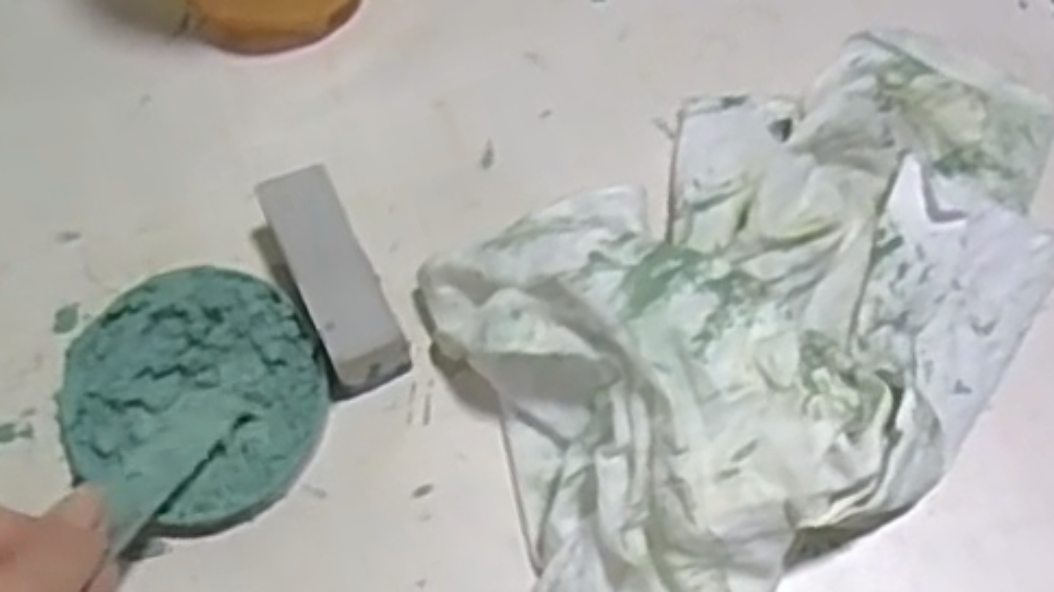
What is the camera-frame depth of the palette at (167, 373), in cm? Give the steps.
Edge pixels: (56, 400), (330, 400)
Real span across the view: about 8.8 cm
Span in the image = 330 - 56 = 274 px
Focal length: about 1270 px
Distance from the camera = focal length * real span / span in the image = 1270 * 8.8 / 274 = 40.8 cm
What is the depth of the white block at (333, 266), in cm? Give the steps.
Edge pixels: (290, 172), (383, 382)
Real span across the view: about 7.4 cm
Span in the image = sqrt((383 - 290)^2 + (382 - 172)^2) = 230 px
Distance from the camera = focal length * real span / span in the image = 1270 * 7.4 / 230 = 40.9 cm
